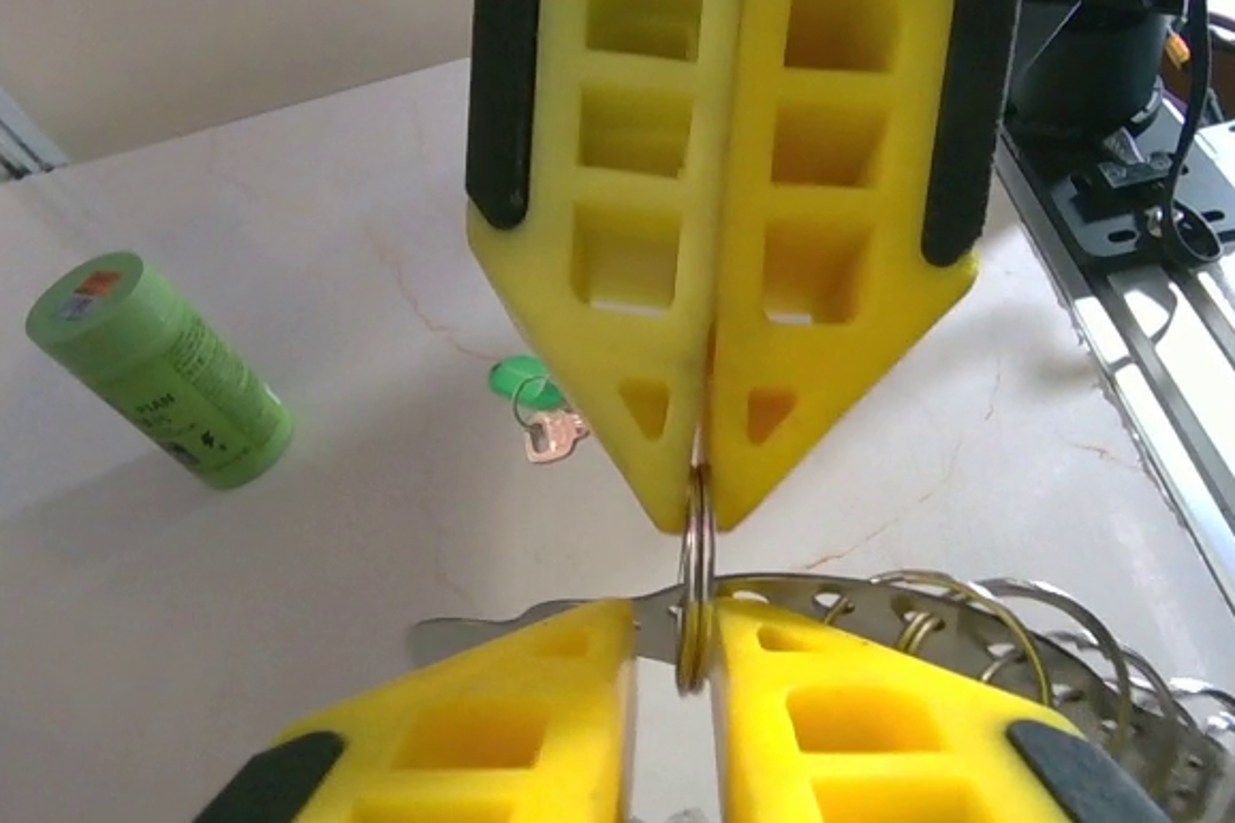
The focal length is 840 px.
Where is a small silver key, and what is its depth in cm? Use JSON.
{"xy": [556, 432], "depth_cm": 35.7}
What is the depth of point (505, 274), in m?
0.08
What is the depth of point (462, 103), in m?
0.56
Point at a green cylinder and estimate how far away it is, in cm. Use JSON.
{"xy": [110, 321], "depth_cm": 31.4}
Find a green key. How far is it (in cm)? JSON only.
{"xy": [518, 379], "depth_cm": 38.1}
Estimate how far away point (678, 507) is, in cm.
8.4
